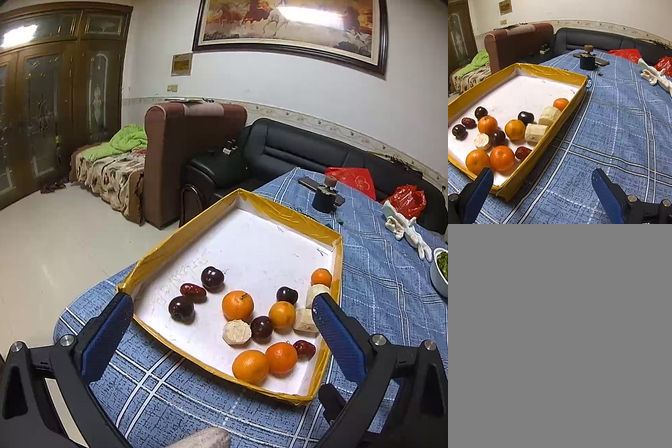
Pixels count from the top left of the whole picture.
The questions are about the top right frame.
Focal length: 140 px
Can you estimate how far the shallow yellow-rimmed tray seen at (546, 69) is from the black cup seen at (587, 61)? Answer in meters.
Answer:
approximately 0.181 meters
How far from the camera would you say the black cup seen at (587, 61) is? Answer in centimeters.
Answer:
approximately 47.1 centimeters
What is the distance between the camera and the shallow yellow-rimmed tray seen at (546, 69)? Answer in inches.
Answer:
approximately 14.7 inches
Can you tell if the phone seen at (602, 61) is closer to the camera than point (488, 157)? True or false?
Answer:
false
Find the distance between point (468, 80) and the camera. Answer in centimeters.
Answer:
approximately 161.6 centimeters
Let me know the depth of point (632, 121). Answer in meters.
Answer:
approximately 0.263 meters
